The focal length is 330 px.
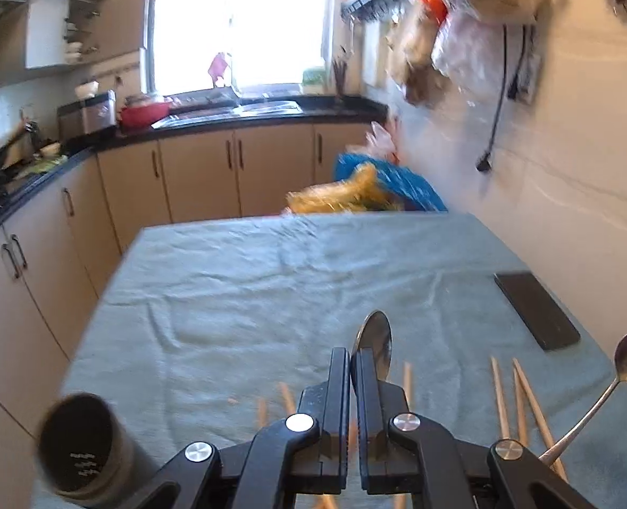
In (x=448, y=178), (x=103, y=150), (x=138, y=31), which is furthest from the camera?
(x=138, y=31)

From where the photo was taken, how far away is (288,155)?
1466 millimetres

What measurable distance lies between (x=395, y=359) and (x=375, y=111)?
1385 mm

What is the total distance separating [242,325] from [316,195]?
626 mm

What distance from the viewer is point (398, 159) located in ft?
4.34

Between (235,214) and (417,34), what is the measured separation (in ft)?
3.77

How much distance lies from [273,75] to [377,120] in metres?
0.83

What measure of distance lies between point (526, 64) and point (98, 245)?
1.76m

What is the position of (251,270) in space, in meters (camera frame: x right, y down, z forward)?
(-0.092, 0.023, 0.477)

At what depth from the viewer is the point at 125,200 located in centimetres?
144.8

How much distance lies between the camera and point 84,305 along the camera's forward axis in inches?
46.40

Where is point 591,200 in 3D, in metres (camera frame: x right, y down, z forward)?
(0.480, -0.105, 0.414)

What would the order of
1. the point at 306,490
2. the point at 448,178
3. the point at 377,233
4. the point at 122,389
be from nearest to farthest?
the point at 306,490 → the point at 122,389 → the point at 377,233 → the point at 448,178

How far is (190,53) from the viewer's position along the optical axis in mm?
1669

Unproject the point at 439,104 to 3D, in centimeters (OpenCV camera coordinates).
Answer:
(39.1, -49.4, 92.2)

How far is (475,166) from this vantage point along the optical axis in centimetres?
78.4

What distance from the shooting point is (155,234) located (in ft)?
1.89

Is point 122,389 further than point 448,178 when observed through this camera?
No

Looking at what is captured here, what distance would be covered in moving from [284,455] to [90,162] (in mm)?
1662

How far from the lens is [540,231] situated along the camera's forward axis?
1.840ft

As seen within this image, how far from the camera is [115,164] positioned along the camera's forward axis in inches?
52.82

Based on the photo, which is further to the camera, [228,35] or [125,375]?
[228,35]

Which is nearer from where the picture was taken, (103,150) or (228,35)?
(103,150)
